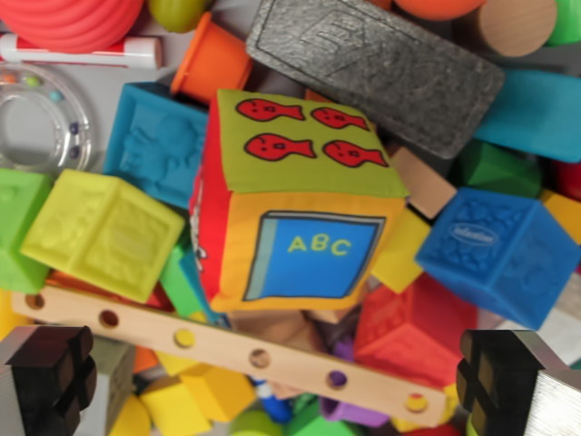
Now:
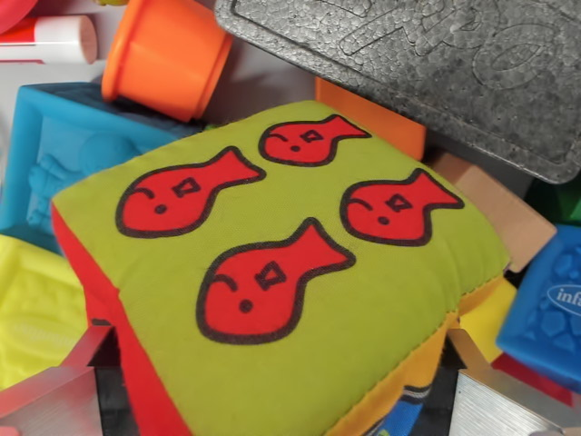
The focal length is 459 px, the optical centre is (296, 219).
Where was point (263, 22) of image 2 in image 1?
[274, 53]
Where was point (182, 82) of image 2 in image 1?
[222, 86]
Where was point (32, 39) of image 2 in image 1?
[122, 51]
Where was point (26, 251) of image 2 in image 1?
[124, 186]
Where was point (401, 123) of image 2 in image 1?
hidden
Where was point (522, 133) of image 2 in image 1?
[426, 128]
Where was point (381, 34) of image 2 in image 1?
[344, 64]
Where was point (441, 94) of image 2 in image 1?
[379, 102]
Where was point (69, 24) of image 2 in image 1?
[148, 42]
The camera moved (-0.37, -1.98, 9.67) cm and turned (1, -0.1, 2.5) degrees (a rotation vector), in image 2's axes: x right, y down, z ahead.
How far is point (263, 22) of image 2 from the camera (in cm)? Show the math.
In image 1: (274, 53)
Lens distortion: small
Corrected for the turn = (274, 53) rotated by (-1, 0.1, -2.5) degrees = (268, 63)
Disparity in y = 63 − 22 = 41 px
Pixels from centre = 63 − 219 = -156 px
Depth = (focal length × move down − pixels from centre × move ahead) ÷ disparity = (459 × (-1.98) − (-156) × 9.67) ÷ 41 = (-908.82 − (-1508.52)) ÷ 41 = 599.7 ÷ 41 = 14.6 cm
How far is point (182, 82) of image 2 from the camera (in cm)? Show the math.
In image 1: (222, 86)
Lens distortion: small
Corrected for the turn = (222, 86) rotated by (-1, 0.1, -2.5) degrees = (218, 98)
Disparity in x = 218 − 182 = 36 px
Pixels from centre = 218 − 296 = -78 px
Depth = (focal length × move right − pixels from centre × move ahead) ÷ disparity = (459 × (-0.37) − (-78) × 9.67) ÷ 36 = (-169.83 − (-754.26)) ÷ 36 = 584.43 ÷ 36 = 16.2 cm
